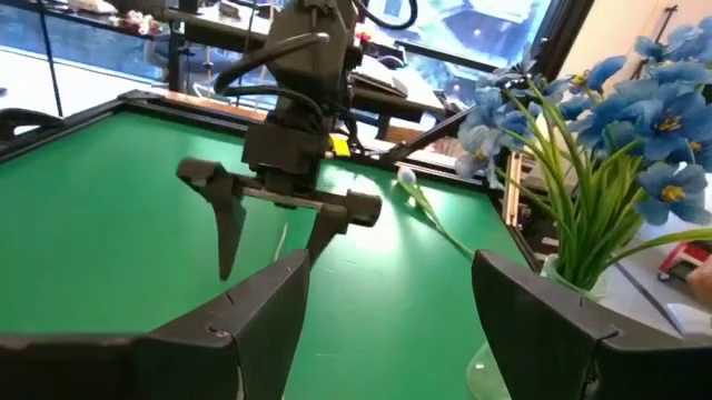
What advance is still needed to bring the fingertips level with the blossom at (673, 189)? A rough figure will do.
2 inches
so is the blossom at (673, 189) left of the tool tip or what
No
